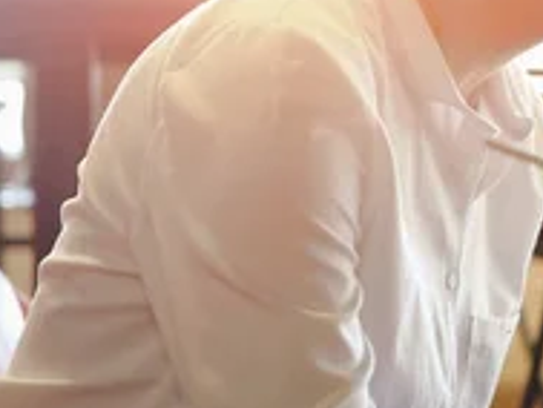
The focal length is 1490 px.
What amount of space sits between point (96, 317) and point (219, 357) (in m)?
0.12

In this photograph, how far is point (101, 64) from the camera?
2.27 metres

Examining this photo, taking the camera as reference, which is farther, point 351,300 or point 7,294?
point 7,294

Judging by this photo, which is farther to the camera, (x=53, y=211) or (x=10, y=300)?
(x=53, y=211)

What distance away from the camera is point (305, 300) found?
79 cm

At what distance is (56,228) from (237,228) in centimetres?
133

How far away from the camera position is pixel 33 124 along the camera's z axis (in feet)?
7.11

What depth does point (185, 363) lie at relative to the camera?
834 millimetres

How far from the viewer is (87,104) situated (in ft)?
7.12

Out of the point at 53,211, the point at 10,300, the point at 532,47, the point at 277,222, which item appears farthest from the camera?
the point at 53,211

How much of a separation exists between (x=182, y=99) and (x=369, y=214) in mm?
122

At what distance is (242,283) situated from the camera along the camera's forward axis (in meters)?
0.80

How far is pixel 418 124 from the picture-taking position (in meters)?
0.93

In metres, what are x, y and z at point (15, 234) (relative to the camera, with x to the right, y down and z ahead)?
(-0.65, 0.08, 3.97)

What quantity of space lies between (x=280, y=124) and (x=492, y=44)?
9.8 inches

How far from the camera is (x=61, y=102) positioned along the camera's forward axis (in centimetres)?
216

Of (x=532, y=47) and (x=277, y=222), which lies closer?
(x=277, y=222)

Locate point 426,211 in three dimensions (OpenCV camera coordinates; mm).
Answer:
(98, 5, 938)

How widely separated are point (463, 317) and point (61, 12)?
125 centimetres

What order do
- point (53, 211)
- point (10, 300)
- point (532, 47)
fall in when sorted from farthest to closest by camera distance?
point (53, 211)
point (10, 300)
point (532, 47)

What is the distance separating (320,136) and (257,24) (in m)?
0.08

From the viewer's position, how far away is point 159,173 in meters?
0.84

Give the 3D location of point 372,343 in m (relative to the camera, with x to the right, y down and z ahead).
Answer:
(0.06, 0.08, 0.87)
